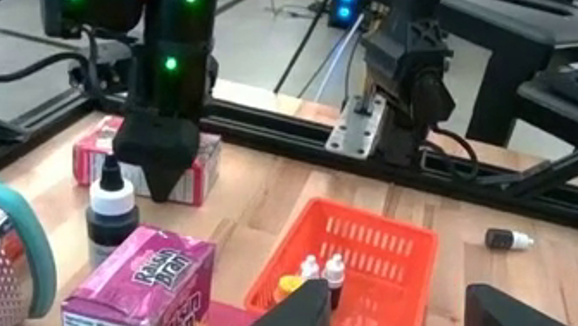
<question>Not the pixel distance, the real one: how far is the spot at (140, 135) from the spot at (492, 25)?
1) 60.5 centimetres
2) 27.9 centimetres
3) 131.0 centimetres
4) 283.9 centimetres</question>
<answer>1</answer>
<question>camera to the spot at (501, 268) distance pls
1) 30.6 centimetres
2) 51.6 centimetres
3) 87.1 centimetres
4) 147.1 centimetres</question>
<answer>2</answer>
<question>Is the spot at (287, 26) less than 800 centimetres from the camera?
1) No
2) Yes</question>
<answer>2</answer>
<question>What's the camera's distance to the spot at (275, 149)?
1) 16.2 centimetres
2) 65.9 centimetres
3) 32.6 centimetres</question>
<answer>2</answer>
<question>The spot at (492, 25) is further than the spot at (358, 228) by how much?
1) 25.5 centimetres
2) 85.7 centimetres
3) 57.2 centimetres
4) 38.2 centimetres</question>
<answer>4</answer>
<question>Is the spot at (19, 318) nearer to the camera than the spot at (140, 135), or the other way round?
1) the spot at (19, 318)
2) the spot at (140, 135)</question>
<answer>1</answer>
